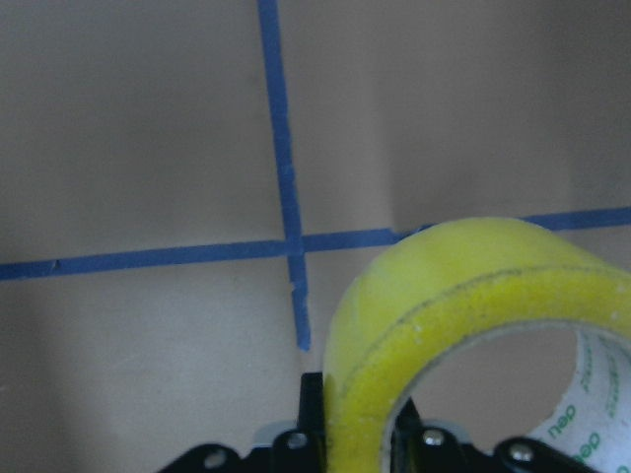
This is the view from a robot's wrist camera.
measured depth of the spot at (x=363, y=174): 24.8 centimeters
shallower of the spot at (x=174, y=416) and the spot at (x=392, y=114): The spot at (x=392, y=114)
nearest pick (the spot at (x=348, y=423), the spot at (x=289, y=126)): The spot at (x=348, y=423)
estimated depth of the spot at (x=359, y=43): 23.5 centimeters
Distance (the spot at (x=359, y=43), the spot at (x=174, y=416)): 24.0 centimeters
